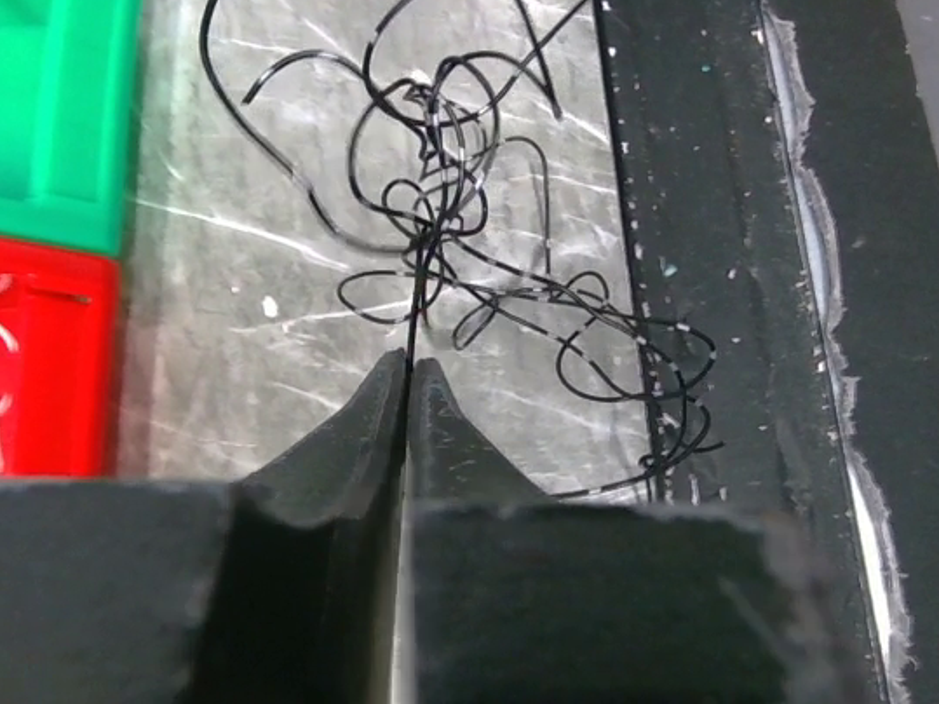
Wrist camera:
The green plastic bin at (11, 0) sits 24.2 cm from the gripper's fingertips.
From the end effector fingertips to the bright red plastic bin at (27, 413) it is 13.5 cm.
